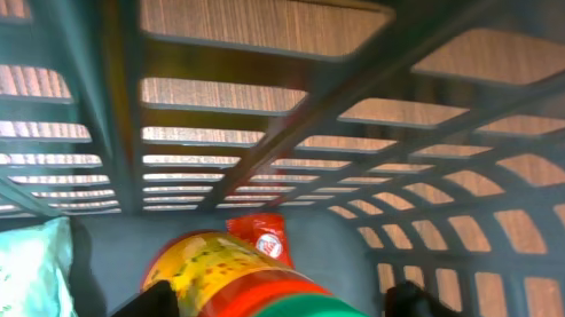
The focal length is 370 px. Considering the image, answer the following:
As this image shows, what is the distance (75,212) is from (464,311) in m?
0.192

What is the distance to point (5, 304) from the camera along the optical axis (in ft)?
0.520

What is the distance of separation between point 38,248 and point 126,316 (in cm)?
12.7

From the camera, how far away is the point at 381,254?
223 mm

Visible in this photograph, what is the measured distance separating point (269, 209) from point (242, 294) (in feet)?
0.411

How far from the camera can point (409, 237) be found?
198 mm

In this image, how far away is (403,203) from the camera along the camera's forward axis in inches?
7.29

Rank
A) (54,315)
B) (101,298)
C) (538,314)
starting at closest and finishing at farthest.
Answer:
(538,314) → (54,315) → (101,298)

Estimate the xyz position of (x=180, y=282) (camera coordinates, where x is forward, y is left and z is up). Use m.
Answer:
(0.116, 0.032, -0.039)

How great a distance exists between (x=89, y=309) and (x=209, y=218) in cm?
7.6

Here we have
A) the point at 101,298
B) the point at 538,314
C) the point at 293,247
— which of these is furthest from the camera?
the point at 293,247

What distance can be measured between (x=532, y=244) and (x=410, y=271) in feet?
0.250

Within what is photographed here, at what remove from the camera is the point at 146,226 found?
0.202m

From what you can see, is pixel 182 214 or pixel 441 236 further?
pixel 182 214

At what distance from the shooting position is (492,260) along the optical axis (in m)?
0.158

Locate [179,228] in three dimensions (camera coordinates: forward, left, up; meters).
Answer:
(0.210, 0.058, -0.040)

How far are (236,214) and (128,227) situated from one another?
58 mm

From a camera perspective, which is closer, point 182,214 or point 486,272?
point 486,272

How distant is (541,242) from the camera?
0.135 metres

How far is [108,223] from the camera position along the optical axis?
0.195m

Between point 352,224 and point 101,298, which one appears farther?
point 352,224

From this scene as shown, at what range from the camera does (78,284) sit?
0.620ft

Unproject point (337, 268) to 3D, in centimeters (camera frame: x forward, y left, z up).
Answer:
(23.2, -3.5, -6.9)
